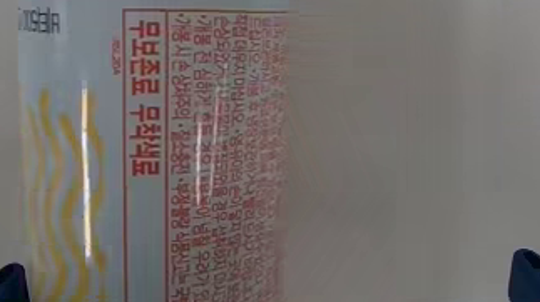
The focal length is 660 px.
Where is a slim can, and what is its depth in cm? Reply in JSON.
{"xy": [154, 135], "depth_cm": 10.8}
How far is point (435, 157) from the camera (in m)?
0.159
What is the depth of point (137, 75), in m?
0.106
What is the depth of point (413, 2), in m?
0.155
